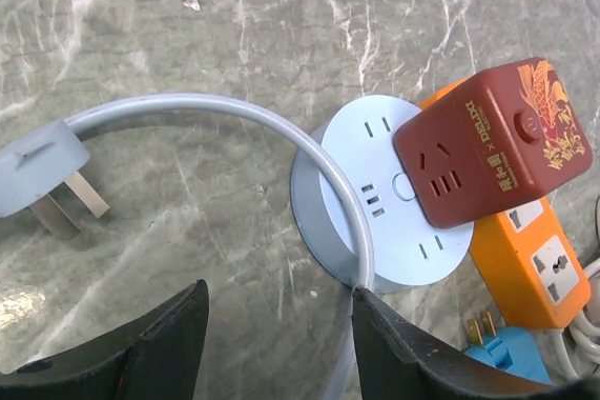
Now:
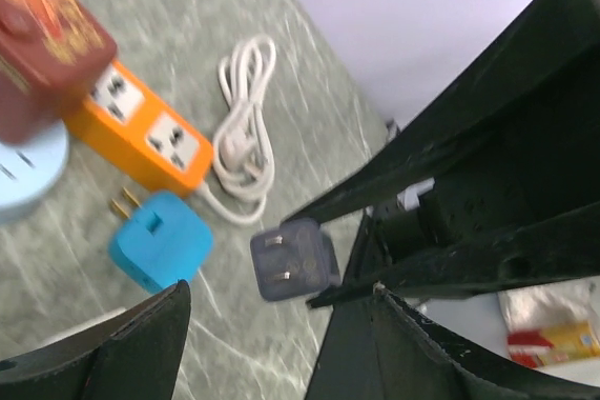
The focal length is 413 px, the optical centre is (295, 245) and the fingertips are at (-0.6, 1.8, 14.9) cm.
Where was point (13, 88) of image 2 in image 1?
[487, 183]
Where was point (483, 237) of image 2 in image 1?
out of view
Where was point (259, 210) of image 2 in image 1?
[596, 375]
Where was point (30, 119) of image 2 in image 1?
[472, 210]
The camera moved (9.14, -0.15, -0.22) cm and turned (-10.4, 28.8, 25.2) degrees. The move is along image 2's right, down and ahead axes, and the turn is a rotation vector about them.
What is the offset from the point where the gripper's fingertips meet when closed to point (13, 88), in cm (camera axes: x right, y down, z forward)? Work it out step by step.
In image 1: (487, 183)
Lens distortion: small
Without the rotation = (487, 183) rotated by (10.4, -28.8, -25.2) degrees = (218, 81)
Disparity in x = 218 − 13 = 205 px
Pixels from centre = 218 − 295 = -77 px
Depth = (focal length × move right − pixels from centre × move ahead) / disparity = (413 × 9.14 − (-77) × (-0.22)) / 205 = (3774.82 − 16.94) / 205 = 3757.88 / 205 = 18.3 cm
Right of the camera ≈ -12.7 cm
Down from the camera ≈ -7.0 cm
Offset = (right, down, depth) − fingertips = (-12.7, -7.0, 18.3) − (-0.6, 1.8, 14.9) = (-12.1, -8.8, 3.4) cm
Is that point where the fingertips would close? no
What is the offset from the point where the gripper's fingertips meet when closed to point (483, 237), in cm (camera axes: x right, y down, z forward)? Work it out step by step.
In image 1: out of view, so can't triangulate
Estimated depth ≈ 13.2 cm
Right of the camera = (x − centre x) × depth / focal length = (483 − 295) × 13.2 / 413 = 6.0 cm
Down from the camera = (y − centre y) × depth / focal length = (237 − 245) × 13.2 / 413 = -0.3 cm
Offset = (right, down, depth) − fingertips = (6.0, -0.3, 13.2) − (-0.6, 1.8, 14.9) = (6.6, -2.1, -1.7) cm
Is that point where the fingertips would close? no
